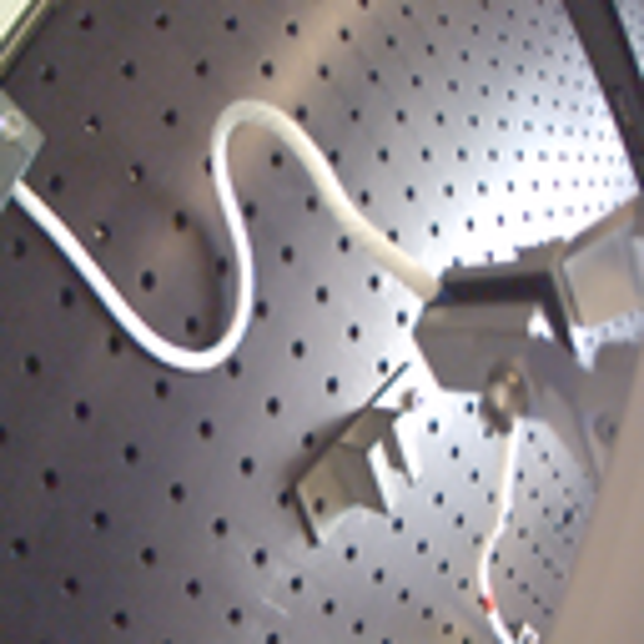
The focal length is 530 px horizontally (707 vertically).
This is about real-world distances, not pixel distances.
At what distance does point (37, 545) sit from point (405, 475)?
0.174m

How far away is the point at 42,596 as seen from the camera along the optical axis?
0.191 m

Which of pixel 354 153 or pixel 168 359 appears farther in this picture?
pixel 354 153

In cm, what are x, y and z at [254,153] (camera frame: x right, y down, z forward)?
(-3.5, -6.3, 25.0)

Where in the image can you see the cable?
(238, 228)

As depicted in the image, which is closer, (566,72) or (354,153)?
(354,153)

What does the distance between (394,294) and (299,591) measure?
13.5 centimetres

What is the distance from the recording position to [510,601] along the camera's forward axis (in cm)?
36.5

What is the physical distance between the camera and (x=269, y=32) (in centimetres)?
25.4

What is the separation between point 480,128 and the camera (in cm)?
34.7

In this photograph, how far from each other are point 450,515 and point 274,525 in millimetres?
130

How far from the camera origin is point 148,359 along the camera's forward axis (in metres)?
0.221

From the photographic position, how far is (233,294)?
244 millimetres

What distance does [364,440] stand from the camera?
263 millimetres

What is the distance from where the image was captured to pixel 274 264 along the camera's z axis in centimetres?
25.8

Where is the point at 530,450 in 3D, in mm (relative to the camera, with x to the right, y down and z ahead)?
(156, 71, 380)

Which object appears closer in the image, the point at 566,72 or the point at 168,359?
the point at 168,359

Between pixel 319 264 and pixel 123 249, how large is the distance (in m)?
0.101
